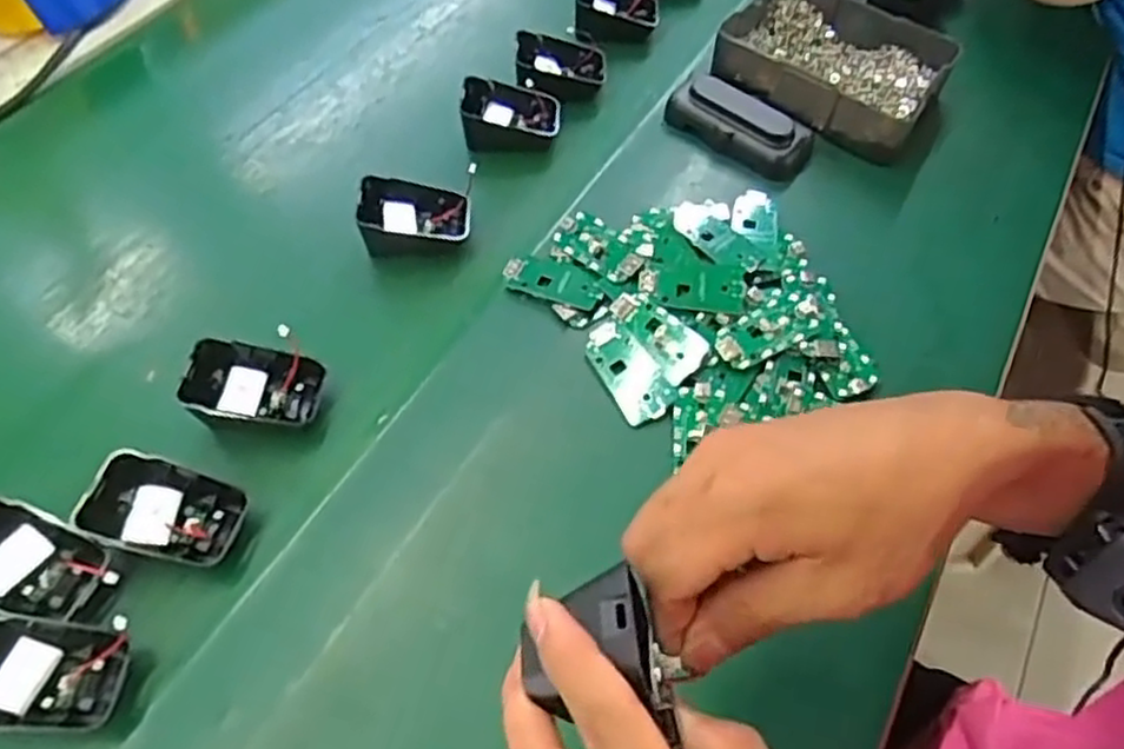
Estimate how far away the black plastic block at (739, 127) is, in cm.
59.9
